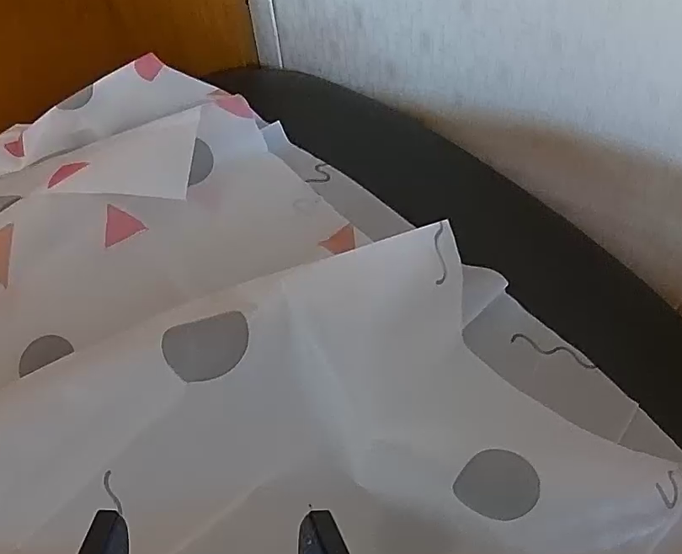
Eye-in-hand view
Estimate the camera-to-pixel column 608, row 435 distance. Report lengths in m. 0.206 meters
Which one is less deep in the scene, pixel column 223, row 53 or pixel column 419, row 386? pixel column 419, row 386
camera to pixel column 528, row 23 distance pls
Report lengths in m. 0.271 meters
